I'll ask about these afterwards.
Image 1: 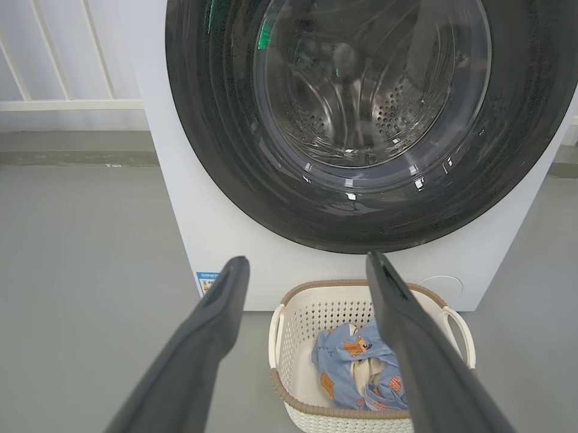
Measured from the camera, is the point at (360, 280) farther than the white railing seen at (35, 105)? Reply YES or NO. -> NO
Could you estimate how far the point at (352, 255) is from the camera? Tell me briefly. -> Estimated at 20.4 inches.
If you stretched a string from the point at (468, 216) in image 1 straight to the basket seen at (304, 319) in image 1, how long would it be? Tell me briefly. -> Somewhere around 12.9 inches.
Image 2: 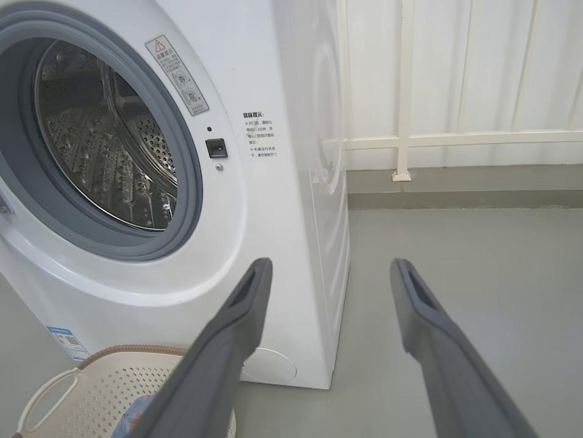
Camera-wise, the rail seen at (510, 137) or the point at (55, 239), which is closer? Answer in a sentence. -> I'd say the point at (55, 239).
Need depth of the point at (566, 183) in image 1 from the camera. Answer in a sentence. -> The camera is 43.0 inches from the point at (566, 183) in image 1.
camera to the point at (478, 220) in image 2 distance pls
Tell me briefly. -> Roughly 36.1 inches from the viewpoint.
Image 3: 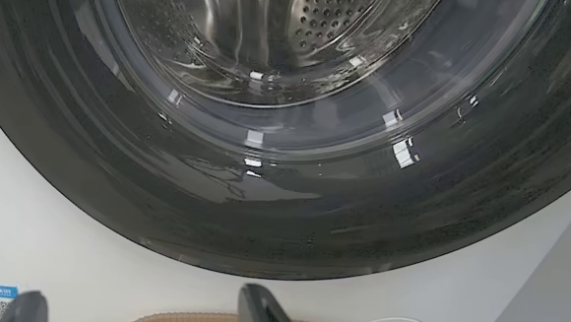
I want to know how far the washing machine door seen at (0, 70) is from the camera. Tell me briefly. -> Maybe 11.6 inches.
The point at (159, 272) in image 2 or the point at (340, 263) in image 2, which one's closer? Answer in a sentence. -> The point at (159, 272) in image 2 is closer to the camera.
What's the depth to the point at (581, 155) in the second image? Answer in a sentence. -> I'd say 39.4 inches.
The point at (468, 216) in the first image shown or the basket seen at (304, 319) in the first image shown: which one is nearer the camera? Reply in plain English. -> Looks like the point at (468, 216) in the first image shown.
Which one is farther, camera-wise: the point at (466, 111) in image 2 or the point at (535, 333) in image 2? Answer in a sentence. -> I'd go with the point at (466, 111) in image 2.
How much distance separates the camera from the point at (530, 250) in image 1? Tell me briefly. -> Maybe 30.2 inches.
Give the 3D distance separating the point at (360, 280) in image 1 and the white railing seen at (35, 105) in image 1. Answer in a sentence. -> I get 56.9 inches.
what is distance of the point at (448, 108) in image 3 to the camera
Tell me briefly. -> 15.8 inches, roughly.
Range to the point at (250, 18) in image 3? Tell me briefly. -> Close to 15.1 inches.
